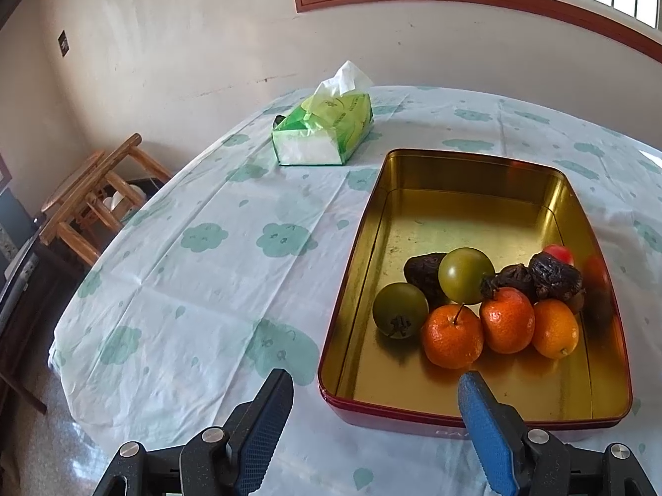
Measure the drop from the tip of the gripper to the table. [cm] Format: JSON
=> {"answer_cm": 6.1}
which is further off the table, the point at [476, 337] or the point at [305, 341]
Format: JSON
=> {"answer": "point at [476, 337]"}
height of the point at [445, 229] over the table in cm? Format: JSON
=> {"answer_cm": 0.0}
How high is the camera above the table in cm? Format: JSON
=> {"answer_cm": 18.7}
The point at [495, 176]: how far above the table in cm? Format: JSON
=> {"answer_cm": 2.8}
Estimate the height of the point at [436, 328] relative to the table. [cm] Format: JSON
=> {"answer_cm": 3.0}
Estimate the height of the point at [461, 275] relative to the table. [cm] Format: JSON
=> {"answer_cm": 4.9}
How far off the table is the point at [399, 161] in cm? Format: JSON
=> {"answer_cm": 3.8}
